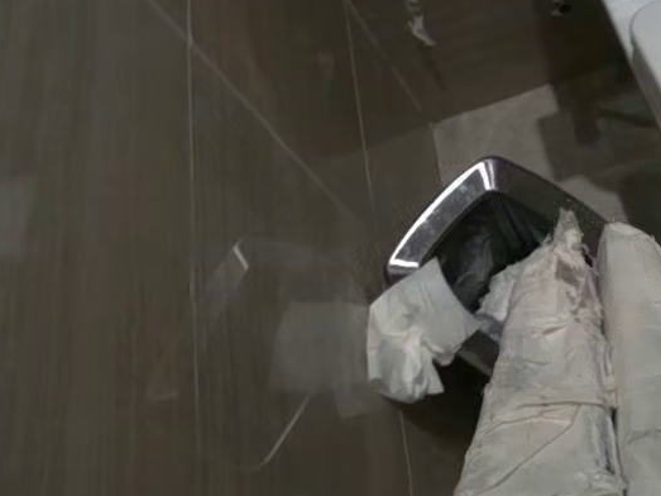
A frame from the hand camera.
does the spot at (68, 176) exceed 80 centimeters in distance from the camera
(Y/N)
N
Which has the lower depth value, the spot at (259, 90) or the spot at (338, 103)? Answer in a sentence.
Comparing the spot at (259, 90) and the spot at (338, 103), the smaller distance from the camera belongs to the spot at (259, 90).
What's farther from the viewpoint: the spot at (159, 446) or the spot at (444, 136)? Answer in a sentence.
Out of the spot at (159, 446) and the spot at (444, 136), the one further from the camera is the spot at (444, 136).
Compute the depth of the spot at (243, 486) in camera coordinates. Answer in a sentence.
The picture puts the spot at (243, 486) at a depth of 48.2 centimeters.
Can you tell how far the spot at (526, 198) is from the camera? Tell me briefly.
The spot at (526, 198) is at a depth of 77.6 centimeters.
